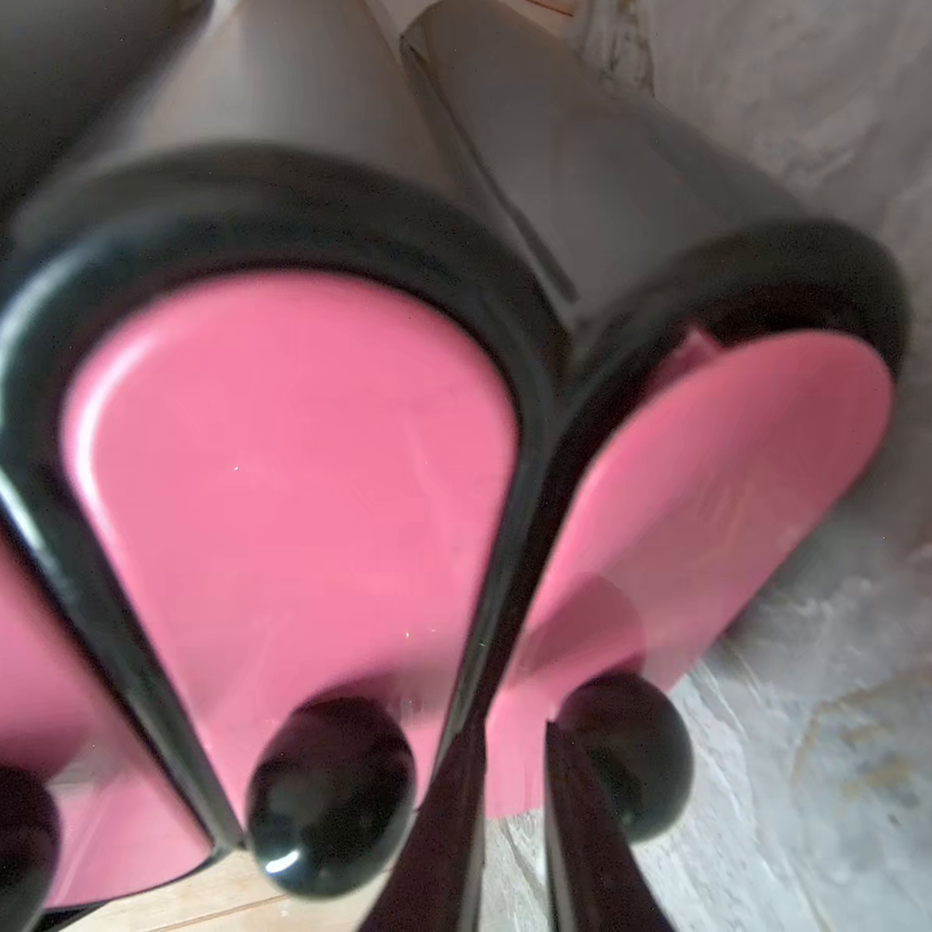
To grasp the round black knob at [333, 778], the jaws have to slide left.
